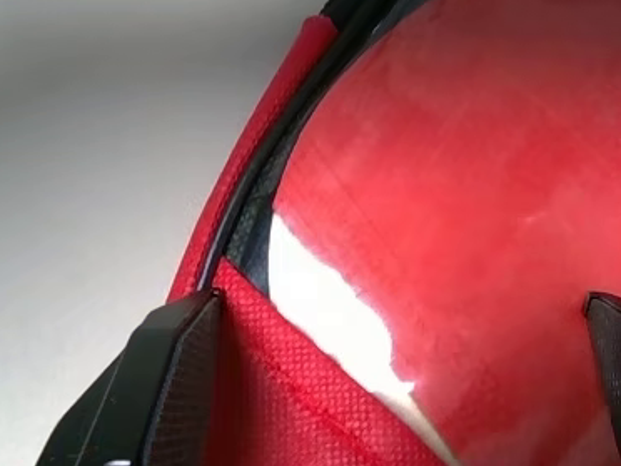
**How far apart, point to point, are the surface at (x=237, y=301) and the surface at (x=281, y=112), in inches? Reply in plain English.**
Measured in 3D, the distance from the surface at (x=237, y=301) to the surface at (x=281, y=112) is 1.6 inches.

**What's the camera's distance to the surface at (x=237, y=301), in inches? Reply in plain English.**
The estimated depth of the surface at (x=237, y=301) from the camera is 5.3 inches.

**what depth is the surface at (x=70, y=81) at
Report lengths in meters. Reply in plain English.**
The estimated depth of the surface at (x=70, y=81) from the camera is 0.159 meters.

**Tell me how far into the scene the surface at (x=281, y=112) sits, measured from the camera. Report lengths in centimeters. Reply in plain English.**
The camera sees the surface at (x=281, y=112) at a depth of 14.4 centimeters.

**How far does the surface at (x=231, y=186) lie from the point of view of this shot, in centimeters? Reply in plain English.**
The camera sees the surface at (x=231, y=186) at a depth of 14.2 centimeters.

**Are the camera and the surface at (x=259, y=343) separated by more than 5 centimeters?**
Yes

